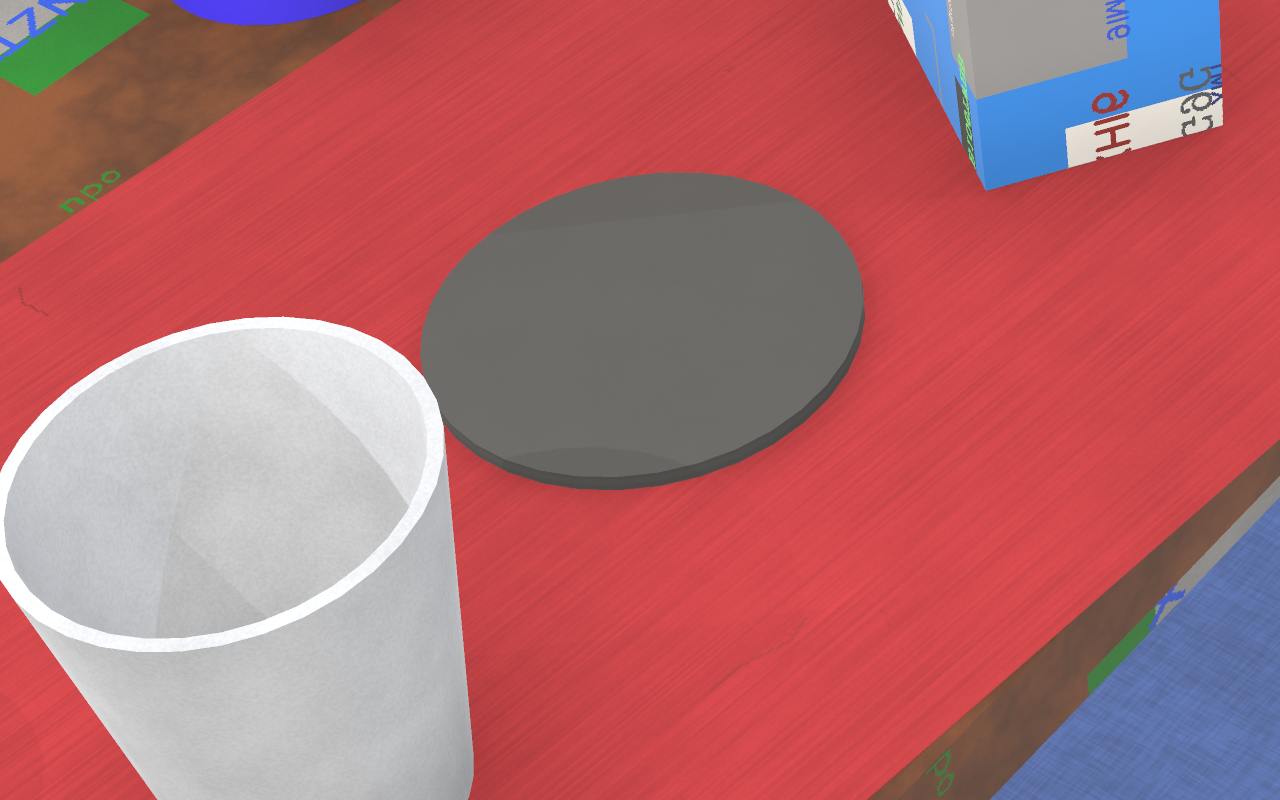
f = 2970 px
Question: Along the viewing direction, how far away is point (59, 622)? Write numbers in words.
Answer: fifty centimetres

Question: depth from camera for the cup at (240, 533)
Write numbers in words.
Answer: fifty-seven centimetres

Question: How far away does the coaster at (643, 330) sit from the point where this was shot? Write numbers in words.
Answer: sixty-six centimetres

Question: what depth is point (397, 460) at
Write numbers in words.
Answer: fifty-five centimetres

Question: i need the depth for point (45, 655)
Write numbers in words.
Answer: sixty-two centimetres

